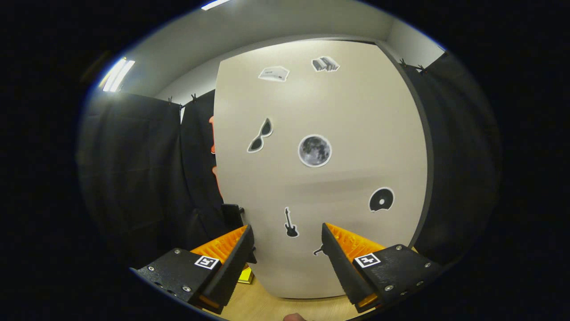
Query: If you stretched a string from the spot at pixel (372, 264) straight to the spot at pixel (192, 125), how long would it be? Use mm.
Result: 1007
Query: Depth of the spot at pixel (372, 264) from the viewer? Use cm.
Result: 6.1
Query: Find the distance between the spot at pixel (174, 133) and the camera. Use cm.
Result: 67.3
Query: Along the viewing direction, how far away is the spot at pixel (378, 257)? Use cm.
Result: 6.6
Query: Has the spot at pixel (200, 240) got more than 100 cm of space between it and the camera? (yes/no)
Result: No.
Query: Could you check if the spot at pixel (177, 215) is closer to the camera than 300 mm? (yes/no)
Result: No.
